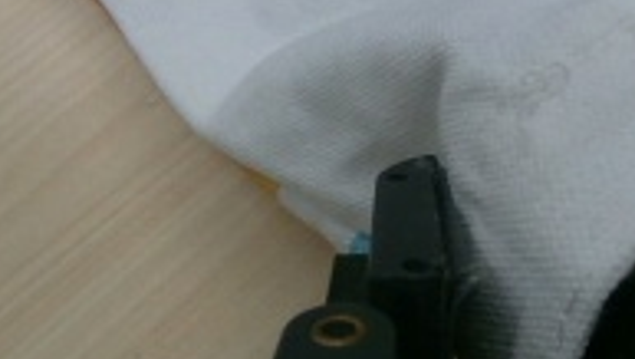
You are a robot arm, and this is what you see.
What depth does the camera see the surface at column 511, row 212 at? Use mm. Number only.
86
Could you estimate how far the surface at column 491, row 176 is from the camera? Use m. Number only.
0.091
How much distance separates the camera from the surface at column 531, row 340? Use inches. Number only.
3.1
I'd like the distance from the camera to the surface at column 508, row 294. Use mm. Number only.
84
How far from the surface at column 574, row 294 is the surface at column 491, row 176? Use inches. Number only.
0.8
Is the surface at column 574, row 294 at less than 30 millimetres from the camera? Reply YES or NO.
NO.
